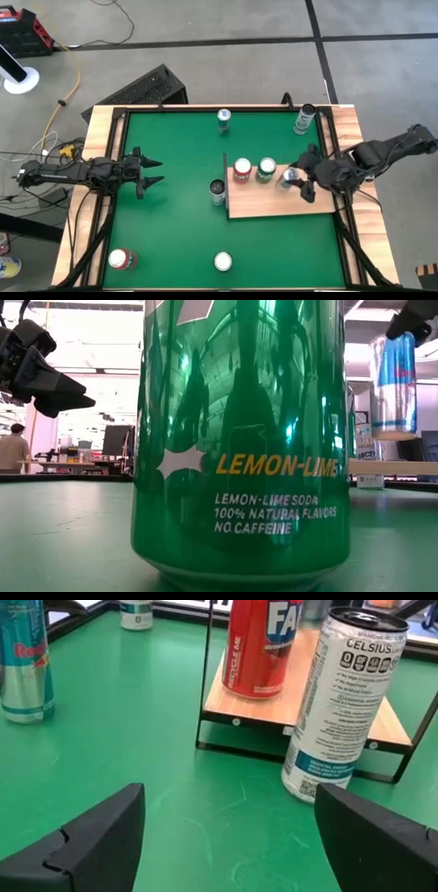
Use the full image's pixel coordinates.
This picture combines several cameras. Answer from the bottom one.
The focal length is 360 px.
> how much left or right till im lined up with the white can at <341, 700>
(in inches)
About 3.6 in right, I think.
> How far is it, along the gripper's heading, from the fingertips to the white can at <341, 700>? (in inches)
Approximately 6.1 in.
